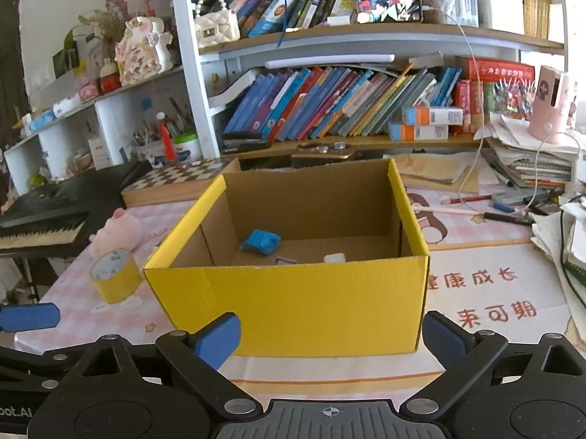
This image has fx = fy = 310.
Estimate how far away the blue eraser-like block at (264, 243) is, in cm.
45.0
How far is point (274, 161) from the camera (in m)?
0.757
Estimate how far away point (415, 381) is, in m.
0.254
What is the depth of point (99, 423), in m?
0.041
